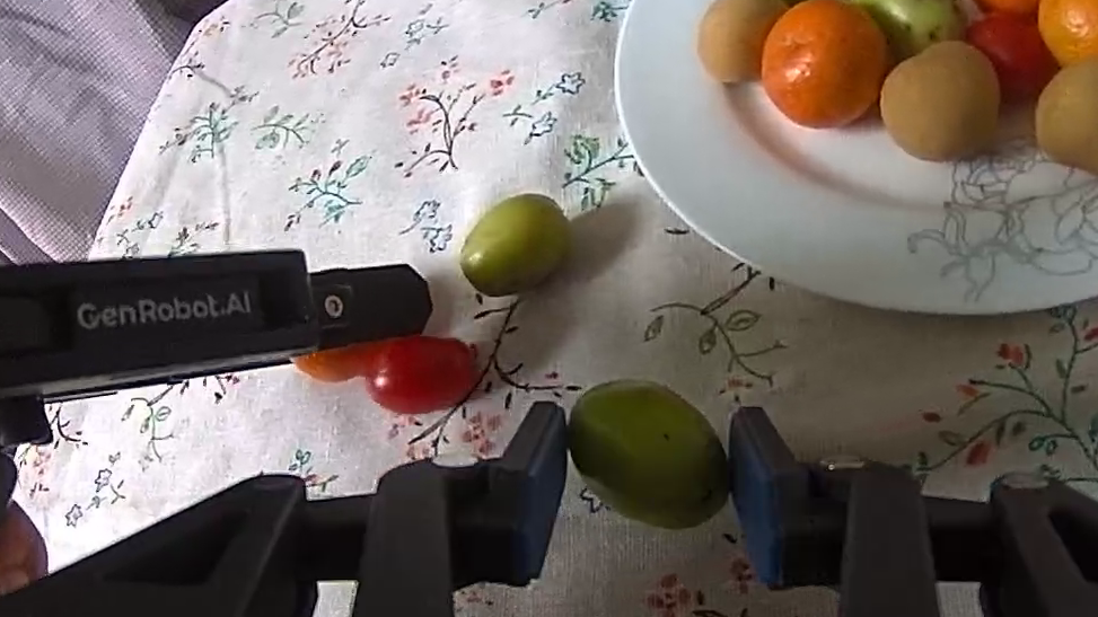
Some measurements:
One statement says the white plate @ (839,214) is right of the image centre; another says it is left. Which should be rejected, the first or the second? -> the second
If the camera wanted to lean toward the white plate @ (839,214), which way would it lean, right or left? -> right
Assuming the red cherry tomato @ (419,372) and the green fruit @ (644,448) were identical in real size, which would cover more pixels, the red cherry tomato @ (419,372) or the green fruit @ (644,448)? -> the green fruit
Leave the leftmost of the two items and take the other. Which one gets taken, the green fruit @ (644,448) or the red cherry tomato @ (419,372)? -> the green fruit
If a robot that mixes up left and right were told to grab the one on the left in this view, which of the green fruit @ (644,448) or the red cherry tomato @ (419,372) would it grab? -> the green fruit
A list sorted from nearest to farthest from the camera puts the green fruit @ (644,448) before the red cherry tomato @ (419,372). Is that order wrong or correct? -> correct
